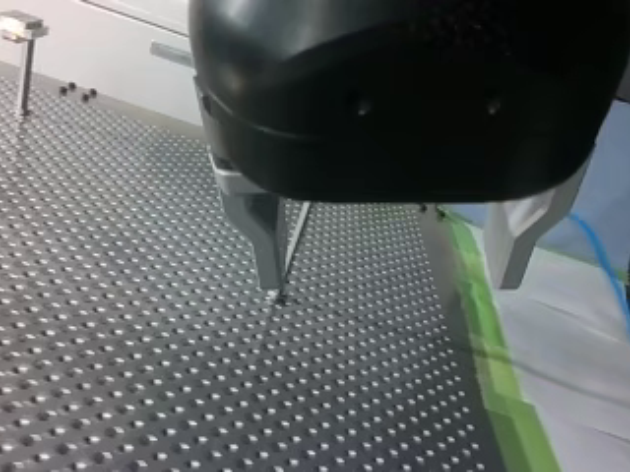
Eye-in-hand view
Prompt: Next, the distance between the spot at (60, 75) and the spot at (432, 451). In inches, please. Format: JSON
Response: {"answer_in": 46.9}

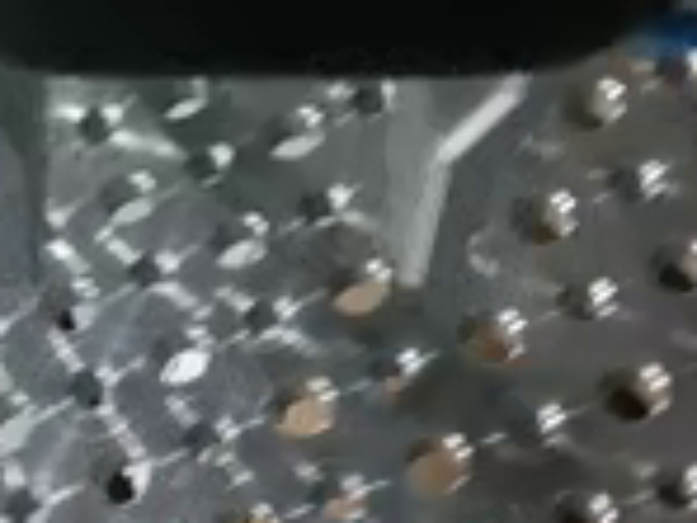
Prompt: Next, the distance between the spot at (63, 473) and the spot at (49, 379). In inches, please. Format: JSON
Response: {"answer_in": 0.6}

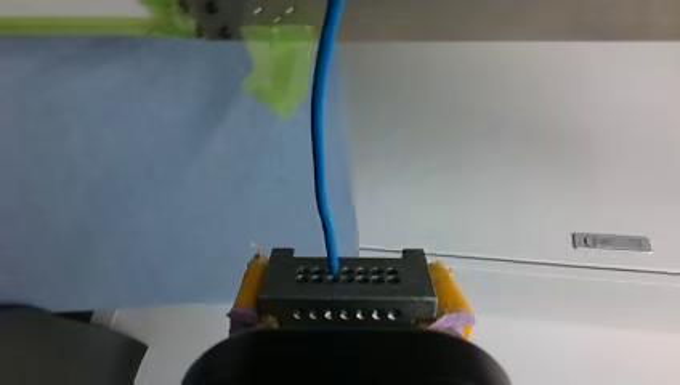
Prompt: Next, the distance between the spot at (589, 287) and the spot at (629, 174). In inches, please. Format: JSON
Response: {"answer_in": 7.9}

